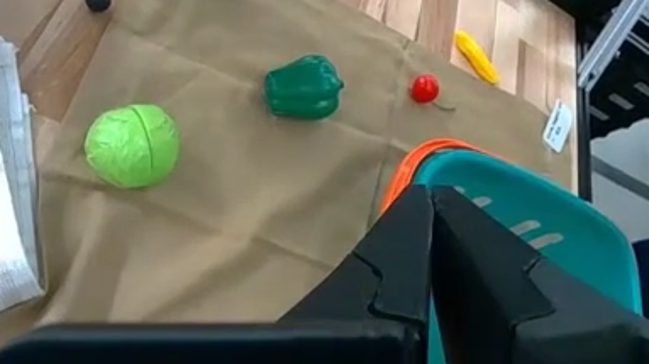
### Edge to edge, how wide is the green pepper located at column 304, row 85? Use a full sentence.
The real-world width of the green pepper located at column 304, row 85 is close to 5.5 cm.

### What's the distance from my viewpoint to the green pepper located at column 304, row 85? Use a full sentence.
The range from the camera to the green pepper located at column 304, row 85 is 39.2 cm.

